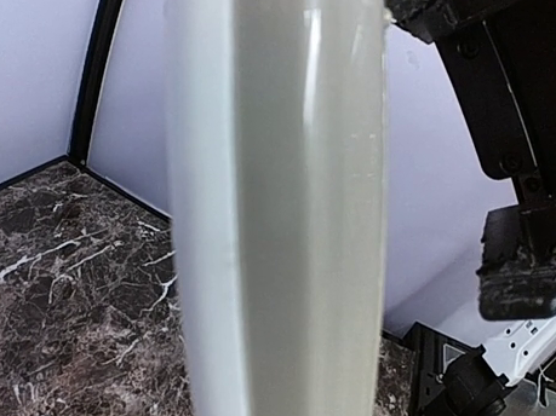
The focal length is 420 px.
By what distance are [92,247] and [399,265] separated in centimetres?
48.2

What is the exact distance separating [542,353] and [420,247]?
282 millimetres

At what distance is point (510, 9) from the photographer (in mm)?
107

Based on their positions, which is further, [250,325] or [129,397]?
[129,397]

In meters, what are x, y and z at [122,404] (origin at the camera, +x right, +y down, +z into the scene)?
(-0.166, 0.210, 0.389)

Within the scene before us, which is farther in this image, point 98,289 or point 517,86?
point 98,289

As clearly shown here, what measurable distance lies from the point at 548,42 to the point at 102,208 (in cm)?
65.7

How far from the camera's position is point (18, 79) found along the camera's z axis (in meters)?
0.540

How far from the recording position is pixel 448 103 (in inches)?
21.34

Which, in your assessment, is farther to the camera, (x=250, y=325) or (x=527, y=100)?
(x=527, y=100)

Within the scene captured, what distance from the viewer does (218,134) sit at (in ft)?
0.117

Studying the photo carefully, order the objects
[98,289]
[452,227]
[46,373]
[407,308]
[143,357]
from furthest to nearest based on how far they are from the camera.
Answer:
[407,308], [452,227], [98,289], [143,357], [46,373]

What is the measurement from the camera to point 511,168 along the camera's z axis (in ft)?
0.411

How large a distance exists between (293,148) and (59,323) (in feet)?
1.639

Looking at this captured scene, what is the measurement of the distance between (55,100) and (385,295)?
0.677 m

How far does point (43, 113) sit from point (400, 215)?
628 millimetres

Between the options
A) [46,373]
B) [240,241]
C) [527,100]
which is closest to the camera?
[240,241]

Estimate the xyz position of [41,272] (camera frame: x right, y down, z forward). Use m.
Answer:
(-0.311, 0.087, 0.483)

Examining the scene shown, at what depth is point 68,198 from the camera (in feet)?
2.050

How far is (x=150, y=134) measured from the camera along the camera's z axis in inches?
28.25

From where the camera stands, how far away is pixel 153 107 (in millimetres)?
695

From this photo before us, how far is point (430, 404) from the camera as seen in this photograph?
480 mm

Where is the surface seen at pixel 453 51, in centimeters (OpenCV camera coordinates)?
(5.9, -5.2, 12.4)
